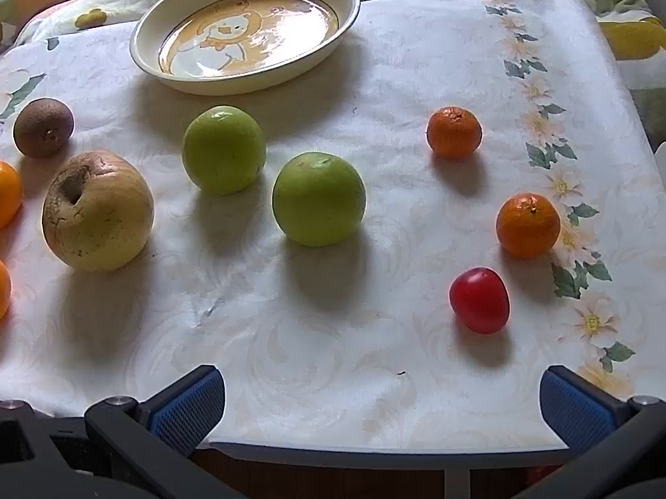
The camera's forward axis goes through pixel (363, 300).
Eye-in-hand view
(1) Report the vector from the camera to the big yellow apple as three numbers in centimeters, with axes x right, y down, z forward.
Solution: (-14.9, -2.4, 23.3)
